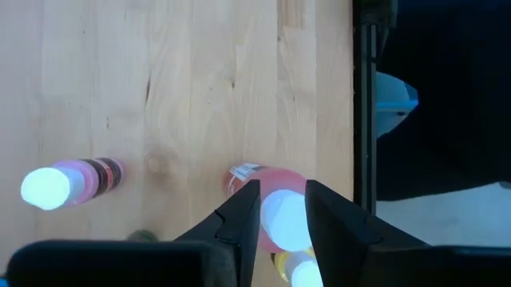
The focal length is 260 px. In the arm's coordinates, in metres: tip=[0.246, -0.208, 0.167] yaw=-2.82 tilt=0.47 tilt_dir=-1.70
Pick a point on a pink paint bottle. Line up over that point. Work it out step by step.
Pink paint bottle: pixel (65, 184)
Spot straight below the gripper: (268, 186)
Gap right in the picture ≈ -0.117 m
Gap up in the picture ≈ -0.001 m
Picture right, in the arm's axes = (cos(yaw), sin(yaw)) = (cos(-2.82), sin(-2.82)) = (-0.949, -0.316)
Picture up, in the arm's axes = (-sin(yaw), cos(yaw)) = (0.316, -0.949)
Move = gap right * picture right + gap up * picture up = -0.117 * (-0.949, -0.316) + (-0.001) * (0.316, -0.949) = (0.111, 0.038) m
Goal = tip + move = (0.246, -0.208) + (0.111, 0.038) = (0.357, -0.170) m
Distance to move = sqrt(0.111^2 + 0.038^2) = 0.117 m
Already lined up (within 0.02 m)? 0.117 >= 0.02, so no
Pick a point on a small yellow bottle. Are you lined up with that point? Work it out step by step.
Small yellow bottle: pixel (295, 264)
Spot straight below the gripper: (268, 186)
Gap right in the picture ≈ 0.038 m
Gap up in the picture ≈ -0.064 m
Picture right, in the arm's axes = (cos(yaw), sin(yaw)) = (cos(-2.82), sin(-2.82)) = (-0.949, -0.316)
Picture up, in the arm's axes = (-sin(yaw), cos(yaw)) = (0.316, -0.949)
Move = gap right * picture right + gap up * picture up = 0.038 * (-0.949, -0.316) + (-0.064) * (0.316, -0.949) = (-0.056, 0.049) m
Goal = tip + move = (0.246, -0.208) + (-0.056, 0.049) = (0.190, -0.159) m
Distance to move = sqrt((-0.056)^2 + 0.049^2) = 0.074 m
Lined up (within 0.02 m)? 0.074 >= 0.02, so no
